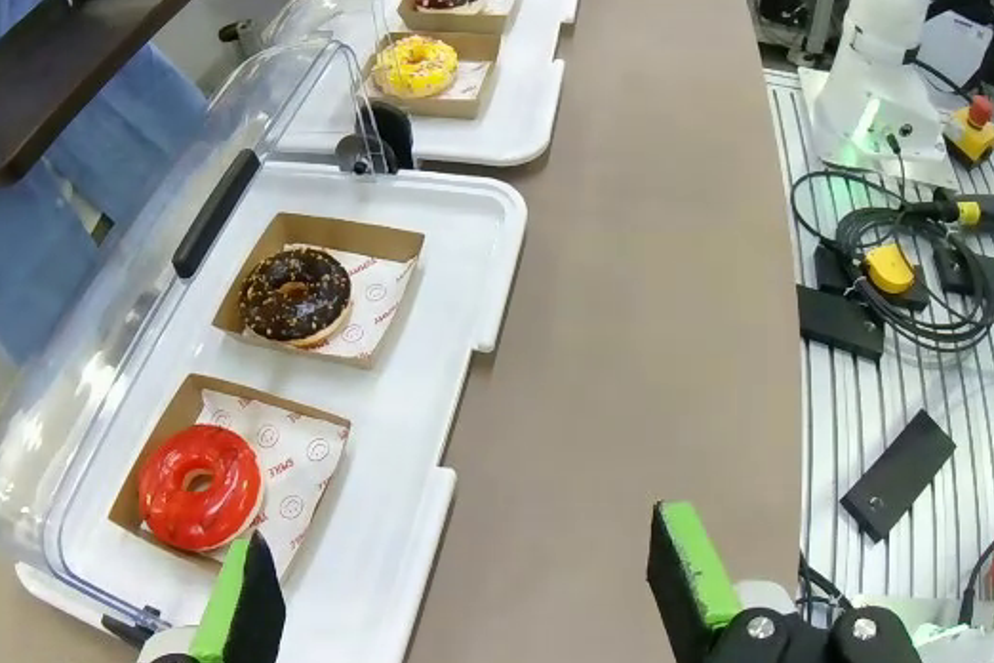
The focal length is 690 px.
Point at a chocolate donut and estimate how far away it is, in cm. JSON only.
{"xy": [298, 294], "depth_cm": 55.1}
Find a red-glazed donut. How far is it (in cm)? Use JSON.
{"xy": [193, 519], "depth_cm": 43.9}
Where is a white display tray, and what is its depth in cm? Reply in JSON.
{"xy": [357, 580], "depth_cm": 43.3}
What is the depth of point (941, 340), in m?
0.592
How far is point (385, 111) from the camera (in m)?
0.608
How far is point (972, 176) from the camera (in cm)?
74.6
